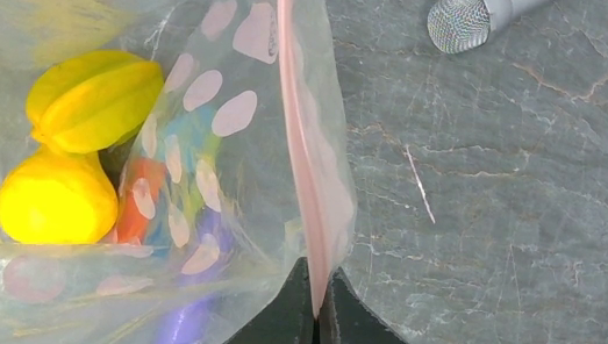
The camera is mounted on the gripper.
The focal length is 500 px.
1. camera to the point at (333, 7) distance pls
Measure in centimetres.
40.1 cm from the camera.
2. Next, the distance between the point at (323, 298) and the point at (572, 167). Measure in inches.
Around 15.8 in, point to point.
